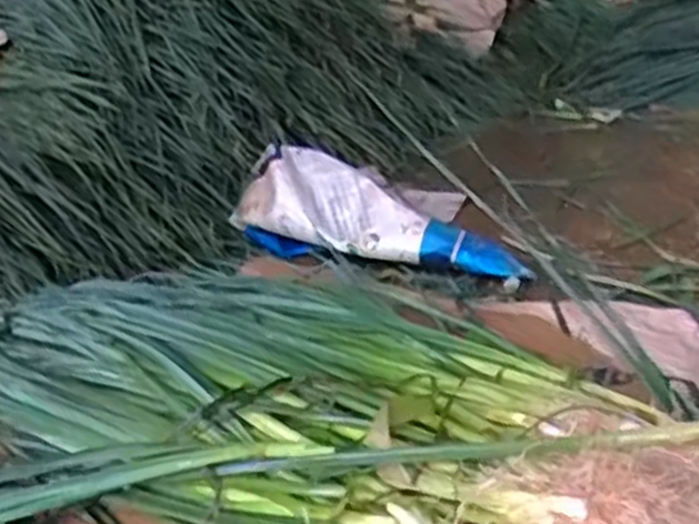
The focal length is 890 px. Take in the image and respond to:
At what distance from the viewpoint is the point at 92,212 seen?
1539 mm

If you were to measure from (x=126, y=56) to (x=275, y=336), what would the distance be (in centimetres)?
102.0

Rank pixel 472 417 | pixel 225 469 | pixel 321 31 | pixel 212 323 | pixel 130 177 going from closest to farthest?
pixel 225 469 < pixel 472 417 < pixel 212 323 < pixel 130 177 < pixel 321 31

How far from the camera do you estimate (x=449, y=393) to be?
65.2 cm

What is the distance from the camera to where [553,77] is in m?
2.73

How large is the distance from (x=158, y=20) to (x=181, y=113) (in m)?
0.18

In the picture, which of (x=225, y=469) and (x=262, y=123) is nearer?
(x=225, y=469)

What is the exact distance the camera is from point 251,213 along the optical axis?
1.74 metres

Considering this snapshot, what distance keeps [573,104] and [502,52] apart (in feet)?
1.31

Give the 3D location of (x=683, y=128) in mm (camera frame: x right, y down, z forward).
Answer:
(862, -345, 2323)

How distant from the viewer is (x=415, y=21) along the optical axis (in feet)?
8.90

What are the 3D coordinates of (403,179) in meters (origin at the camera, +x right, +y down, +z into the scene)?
(0.130, -0.198, 2.132)

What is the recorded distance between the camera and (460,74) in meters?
2.50

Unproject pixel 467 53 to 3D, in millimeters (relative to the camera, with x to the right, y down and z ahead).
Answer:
(377, -668, 2858)

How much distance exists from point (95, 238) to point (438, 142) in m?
1.09

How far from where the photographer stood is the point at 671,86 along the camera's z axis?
2.53 meters

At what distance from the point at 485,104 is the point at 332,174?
0.92 m

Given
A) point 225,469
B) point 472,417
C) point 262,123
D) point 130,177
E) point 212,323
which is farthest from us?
point 262,123

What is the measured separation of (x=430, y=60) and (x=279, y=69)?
680mm

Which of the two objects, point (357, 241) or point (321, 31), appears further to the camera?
point (321, 31)

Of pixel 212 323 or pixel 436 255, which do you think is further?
pixel 436 255

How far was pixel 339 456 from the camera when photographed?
56.6 centimetres

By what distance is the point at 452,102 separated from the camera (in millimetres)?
2429
